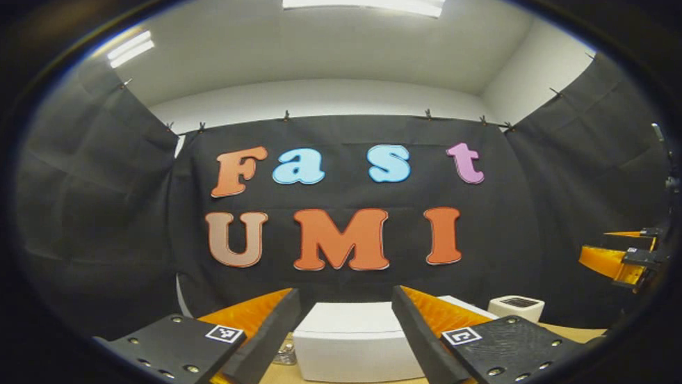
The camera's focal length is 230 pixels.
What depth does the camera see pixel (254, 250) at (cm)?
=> From where the picture was taken, pixel (254, 250) is about 79.4 centimetres away.
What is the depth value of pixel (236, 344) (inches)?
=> Pixel (236, 344) is at a depth of 2.3 inches.
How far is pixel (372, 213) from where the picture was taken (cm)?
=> The depth of pixel (372, 213) is 80.6 centimetres.
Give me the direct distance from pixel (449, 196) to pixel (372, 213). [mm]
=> Straight-line distance, pixel (449, 196) to pixel (372, 213): 320 millimetres.
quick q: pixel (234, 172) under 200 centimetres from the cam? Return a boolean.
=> True
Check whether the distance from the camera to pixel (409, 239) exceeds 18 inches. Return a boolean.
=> True
